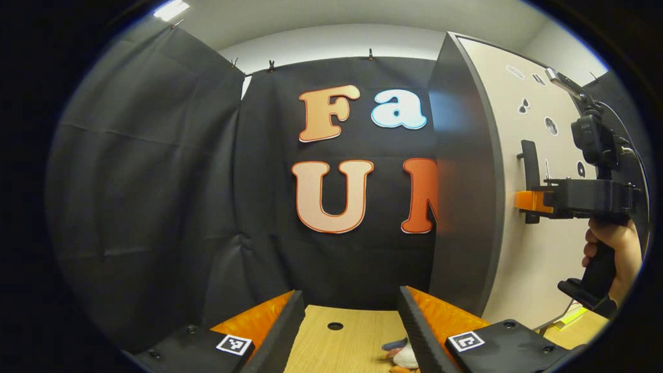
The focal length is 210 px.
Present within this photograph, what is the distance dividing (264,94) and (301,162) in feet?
1.545

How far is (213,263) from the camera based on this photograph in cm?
62.8

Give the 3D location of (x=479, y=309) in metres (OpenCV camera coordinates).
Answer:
(0.254, 0.239, 0.220)

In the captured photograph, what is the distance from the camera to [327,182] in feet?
2.529

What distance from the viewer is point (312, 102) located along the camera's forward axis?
83.2 cm

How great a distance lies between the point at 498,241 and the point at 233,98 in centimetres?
114.0

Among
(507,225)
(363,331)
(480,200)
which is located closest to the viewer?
(507,225)

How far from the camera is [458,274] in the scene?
1.125 feet

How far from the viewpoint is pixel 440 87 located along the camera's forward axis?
0.466m

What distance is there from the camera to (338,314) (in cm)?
63.4

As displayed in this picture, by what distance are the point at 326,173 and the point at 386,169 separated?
22.6 centimetres

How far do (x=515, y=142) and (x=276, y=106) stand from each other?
907 millimetres

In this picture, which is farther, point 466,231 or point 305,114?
point 305,114

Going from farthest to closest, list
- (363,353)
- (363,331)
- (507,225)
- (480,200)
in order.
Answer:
(363,331) → (363,353) → (480,200) → (507,225)

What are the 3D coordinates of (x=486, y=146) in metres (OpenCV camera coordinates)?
(0.257, -0.082, 0.266)

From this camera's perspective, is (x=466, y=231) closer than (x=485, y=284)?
No

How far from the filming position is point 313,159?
2.631 ft

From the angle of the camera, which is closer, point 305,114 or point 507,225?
point 507,225

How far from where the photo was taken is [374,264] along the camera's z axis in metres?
0.682

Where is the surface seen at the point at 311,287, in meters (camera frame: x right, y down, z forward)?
(-0.092, 0.477, 0.752)

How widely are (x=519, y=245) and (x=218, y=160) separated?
97.6cm

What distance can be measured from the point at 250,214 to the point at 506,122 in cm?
88.3

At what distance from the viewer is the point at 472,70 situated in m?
0.264
